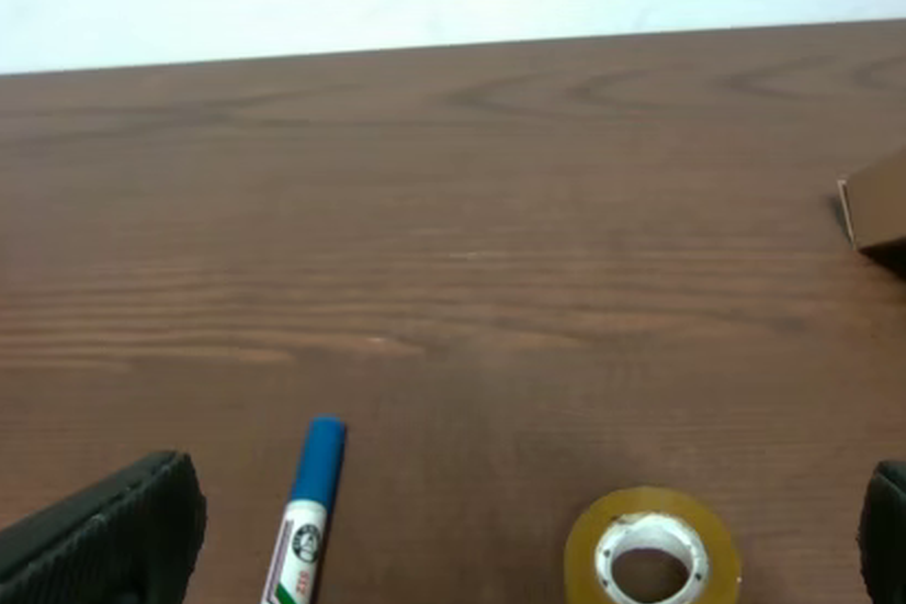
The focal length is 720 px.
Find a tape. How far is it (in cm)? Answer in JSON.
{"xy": [643, 517], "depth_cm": 23.8}
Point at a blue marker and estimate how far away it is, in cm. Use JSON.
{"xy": [323, 438], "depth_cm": 27.9}
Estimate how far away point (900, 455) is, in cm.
27.3
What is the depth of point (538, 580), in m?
0.244
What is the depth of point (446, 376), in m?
0.318
